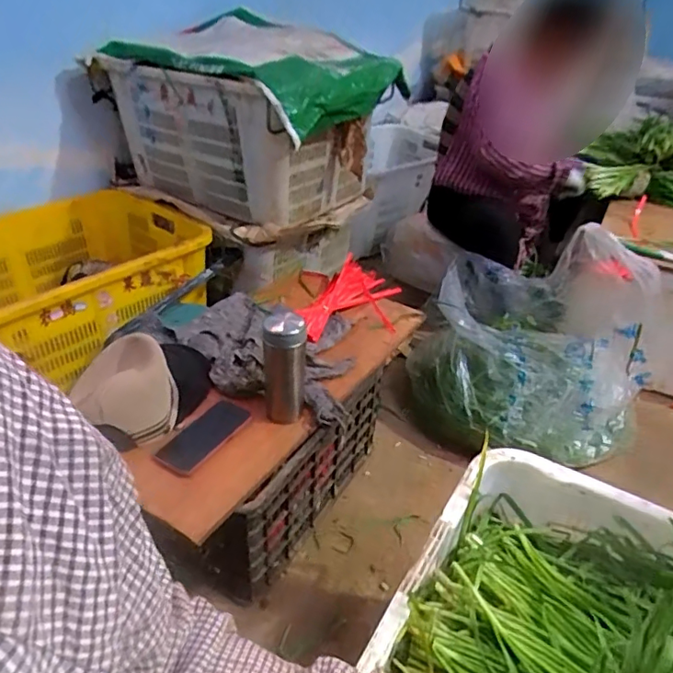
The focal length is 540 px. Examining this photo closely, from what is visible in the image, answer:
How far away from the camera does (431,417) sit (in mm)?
1369

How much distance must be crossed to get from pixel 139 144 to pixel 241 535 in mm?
1196

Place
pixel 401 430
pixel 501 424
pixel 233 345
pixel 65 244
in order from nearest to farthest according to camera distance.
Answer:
pixel 233 345, pixel 501 424, pixel 401 430, pixel 65 244

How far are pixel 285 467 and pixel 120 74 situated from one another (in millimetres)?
1153

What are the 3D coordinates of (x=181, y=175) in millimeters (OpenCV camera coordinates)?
(-430, -448, 1492)

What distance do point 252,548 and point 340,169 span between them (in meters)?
1.041

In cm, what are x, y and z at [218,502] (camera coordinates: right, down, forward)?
(-17.9, 25.1, 81.2)

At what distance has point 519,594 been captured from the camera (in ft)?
2.114

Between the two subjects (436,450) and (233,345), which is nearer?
(233,345)

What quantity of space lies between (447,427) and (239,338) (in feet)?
1.868

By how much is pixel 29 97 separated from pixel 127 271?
69.7 cm

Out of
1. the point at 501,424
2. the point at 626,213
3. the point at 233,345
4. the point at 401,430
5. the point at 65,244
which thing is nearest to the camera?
the point at 233,345

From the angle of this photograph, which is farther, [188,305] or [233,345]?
[188,305]

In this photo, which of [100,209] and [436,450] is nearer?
[436,450]

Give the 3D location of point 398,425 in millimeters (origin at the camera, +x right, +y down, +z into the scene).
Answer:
(163, 233, 1410)

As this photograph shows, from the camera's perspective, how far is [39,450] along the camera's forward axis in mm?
201

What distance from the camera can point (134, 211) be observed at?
5.202 feet

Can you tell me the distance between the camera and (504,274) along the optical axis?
5.033 feet

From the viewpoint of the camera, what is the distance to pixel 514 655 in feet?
1.824

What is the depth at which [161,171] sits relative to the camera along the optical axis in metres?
1.564

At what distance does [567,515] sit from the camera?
77.9 centimetres

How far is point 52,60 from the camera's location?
1.476 metres

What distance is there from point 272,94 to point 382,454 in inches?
33.66
